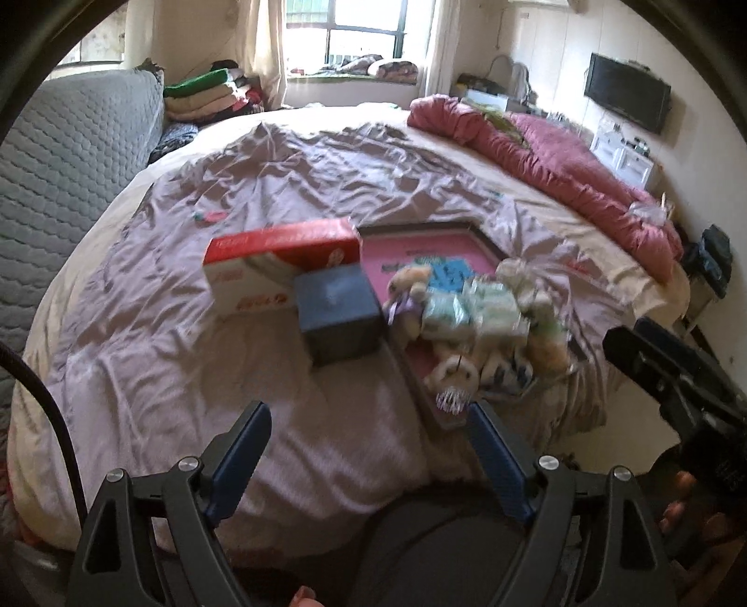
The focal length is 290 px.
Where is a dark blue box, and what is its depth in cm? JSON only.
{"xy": [339, 313], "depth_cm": 25.8}
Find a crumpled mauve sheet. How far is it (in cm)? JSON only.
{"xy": [304, 187], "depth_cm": 53.4}
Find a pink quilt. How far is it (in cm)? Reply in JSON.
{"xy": [560, 168], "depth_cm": 66.0}
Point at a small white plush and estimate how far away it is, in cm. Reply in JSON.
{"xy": [451, 376], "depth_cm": 24.1}
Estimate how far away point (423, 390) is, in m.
0.237
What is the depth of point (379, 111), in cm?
131.5
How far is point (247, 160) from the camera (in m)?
0.570
